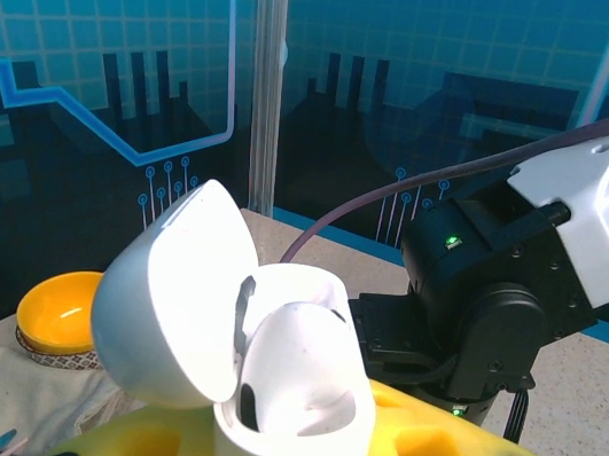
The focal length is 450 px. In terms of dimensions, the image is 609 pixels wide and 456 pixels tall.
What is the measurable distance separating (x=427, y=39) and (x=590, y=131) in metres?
0.51

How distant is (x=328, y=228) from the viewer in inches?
33.92

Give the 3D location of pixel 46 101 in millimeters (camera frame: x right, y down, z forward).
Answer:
(-301, -148, 506)

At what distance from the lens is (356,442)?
5.2 centimetres

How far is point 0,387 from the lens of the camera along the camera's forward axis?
39.7cm

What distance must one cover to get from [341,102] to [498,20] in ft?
0.85

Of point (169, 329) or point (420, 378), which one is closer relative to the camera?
point (169, 329)

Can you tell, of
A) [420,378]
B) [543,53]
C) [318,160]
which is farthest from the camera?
[318,160]

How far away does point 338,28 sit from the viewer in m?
0.73

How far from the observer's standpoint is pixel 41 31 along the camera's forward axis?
1.578 feet

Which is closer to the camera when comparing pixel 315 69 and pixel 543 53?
pixel 543 53

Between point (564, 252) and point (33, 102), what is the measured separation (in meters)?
0.54

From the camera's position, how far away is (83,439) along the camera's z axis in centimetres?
6.2

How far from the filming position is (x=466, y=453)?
60 mm

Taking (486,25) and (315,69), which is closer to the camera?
(486,25)

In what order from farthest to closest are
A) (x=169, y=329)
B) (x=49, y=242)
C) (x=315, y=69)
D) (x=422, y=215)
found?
(x=315, y=69)
(x=49, y=242)
(x=422, y=215)
(x=169, y=329)

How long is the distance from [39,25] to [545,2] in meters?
0.60

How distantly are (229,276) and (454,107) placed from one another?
2.226 feet

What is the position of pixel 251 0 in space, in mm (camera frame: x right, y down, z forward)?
(-88, -377, 746)

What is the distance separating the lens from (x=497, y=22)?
616 millimetres

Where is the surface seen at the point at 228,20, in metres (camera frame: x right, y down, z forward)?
(-0.122, -0.332, 0.717)

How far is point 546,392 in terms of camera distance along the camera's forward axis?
0.51 meters

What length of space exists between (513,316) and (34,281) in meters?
0.57
